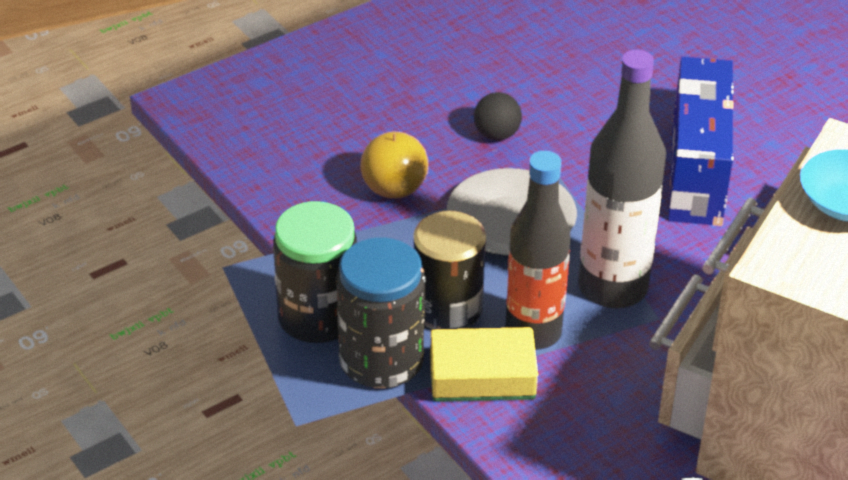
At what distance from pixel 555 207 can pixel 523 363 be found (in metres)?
0.164

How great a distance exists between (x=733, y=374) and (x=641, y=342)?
0.244 meters

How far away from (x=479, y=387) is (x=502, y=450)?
0.232 feet

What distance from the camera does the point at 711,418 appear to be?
66.64 inches

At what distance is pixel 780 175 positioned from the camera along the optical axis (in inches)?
81.78

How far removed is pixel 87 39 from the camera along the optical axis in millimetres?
3357

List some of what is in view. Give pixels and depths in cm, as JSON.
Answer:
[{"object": "ball", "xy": [497, 116], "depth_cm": 207.9}, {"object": "jar", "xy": [310, 269], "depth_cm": 179.5}]

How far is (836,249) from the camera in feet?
5.240

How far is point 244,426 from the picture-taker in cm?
266.0

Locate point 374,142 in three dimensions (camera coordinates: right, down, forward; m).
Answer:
(-0.055, -0.109, 2.014)

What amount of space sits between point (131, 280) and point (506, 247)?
1075 millimetres

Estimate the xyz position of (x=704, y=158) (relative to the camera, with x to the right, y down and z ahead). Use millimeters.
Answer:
(303, -88, 1950)

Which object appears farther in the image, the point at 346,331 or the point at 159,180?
the point at 159,180

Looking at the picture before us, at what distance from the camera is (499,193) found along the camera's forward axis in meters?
2.040

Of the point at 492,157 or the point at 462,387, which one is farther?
the point at 492,157

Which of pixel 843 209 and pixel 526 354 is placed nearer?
pixel 843 209

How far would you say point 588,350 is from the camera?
1870 millimetres

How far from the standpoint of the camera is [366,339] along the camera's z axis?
177.6 centimetres
